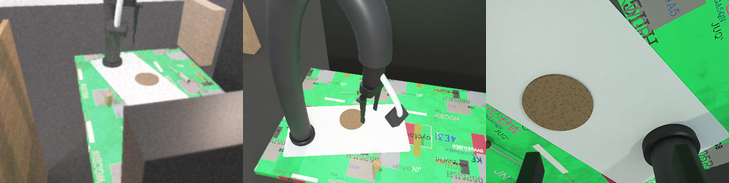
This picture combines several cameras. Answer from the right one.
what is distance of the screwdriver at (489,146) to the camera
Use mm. around 359 mm
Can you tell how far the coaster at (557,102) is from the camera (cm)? around 32.0 cm
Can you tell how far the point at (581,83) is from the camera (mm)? around 308 mm
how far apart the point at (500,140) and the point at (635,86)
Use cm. around 23.2 cm
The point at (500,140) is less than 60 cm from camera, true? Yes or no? yes
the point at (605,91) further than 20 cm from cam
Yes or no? yes
